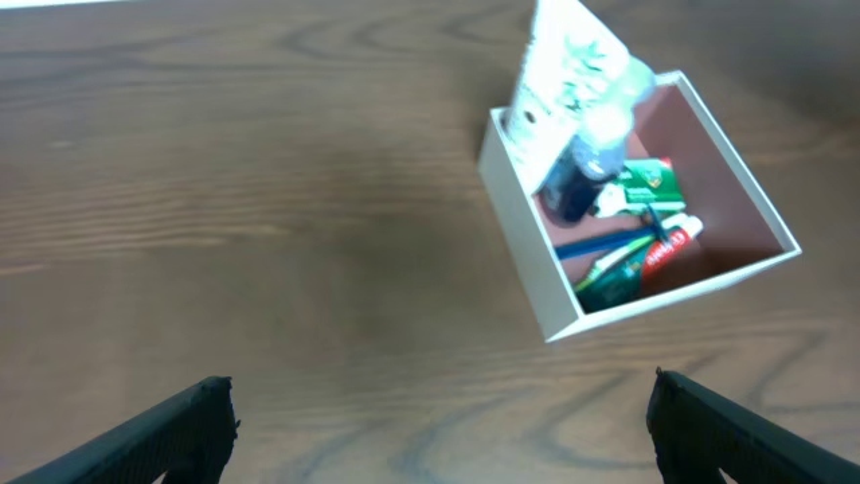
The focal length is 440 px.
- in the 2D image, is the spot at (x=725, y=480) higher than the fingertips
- No.
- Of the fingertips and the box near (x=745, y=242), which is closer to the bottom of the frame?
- The fingertips are nearer the bottom of the frame than the box near (x=745, y=242).
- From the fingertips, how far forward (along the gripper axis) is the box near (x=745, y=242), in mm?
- 269 mm.
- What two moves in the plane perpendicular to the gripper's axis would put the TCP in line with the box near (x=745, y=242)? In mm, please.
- Move 272 mm to the right and 94 mm down.
